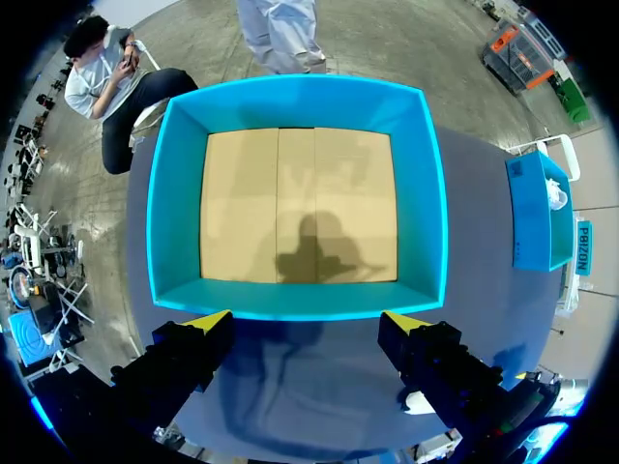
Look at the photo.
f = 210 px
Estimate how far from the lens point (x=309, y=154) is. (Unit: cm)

33.9

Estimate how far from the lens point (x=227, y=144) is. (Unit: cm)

33.7

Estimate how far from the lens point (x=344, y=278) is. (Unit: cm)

33.9

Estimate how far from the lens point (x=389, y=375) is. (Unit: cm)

34.4

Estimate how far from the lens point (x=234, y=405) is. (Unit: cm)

34.1

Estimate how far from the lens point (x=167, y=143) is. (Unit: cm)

21.9

